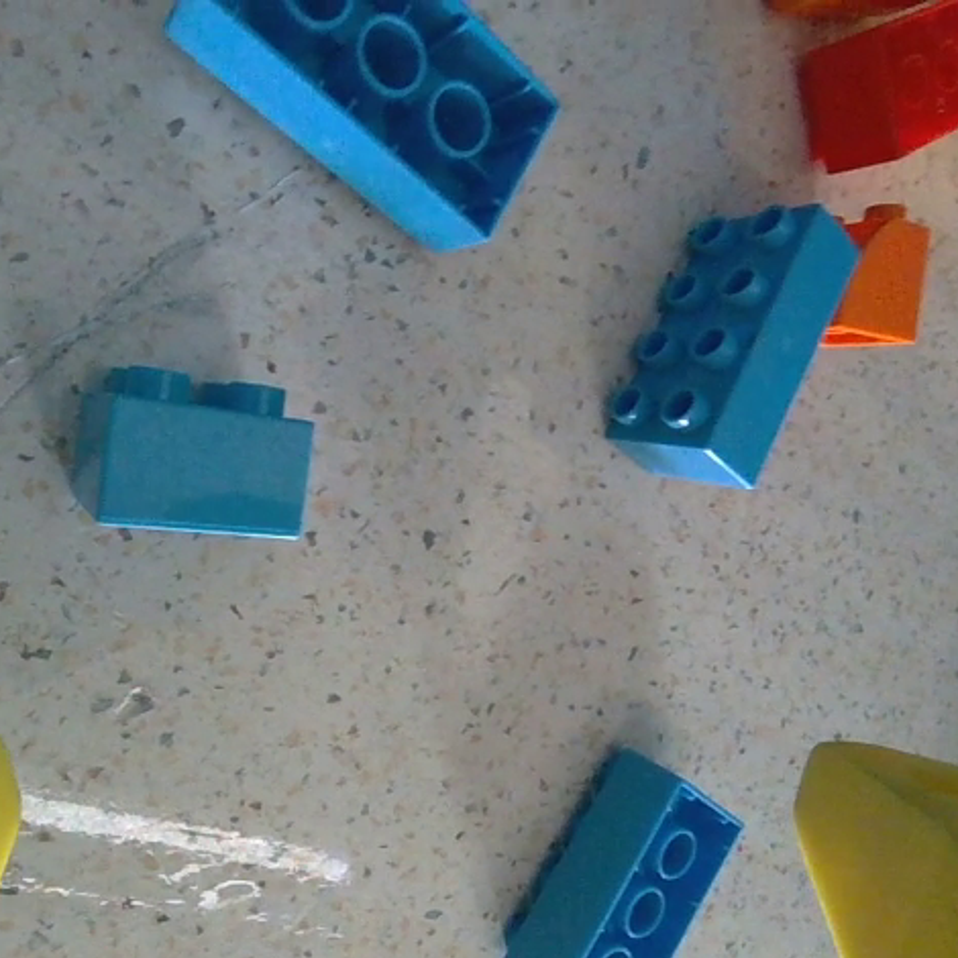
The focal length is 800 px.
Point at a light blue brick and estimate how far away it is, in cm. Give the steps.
Position in the image: (612, 908)
Edges: (554, 854), (685, 933)
Apparent span = √((685 - 554)² + (933 - 854)²) = 153 px
Real span ≈ 3.8 cm
Depth = focal length × real span / apparent span = 800 × 3.8 / 153 = 19.9 cm
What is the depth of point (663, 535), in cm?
20.9
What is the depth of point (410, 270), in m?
0.165
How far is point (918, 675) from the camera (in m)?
0.278
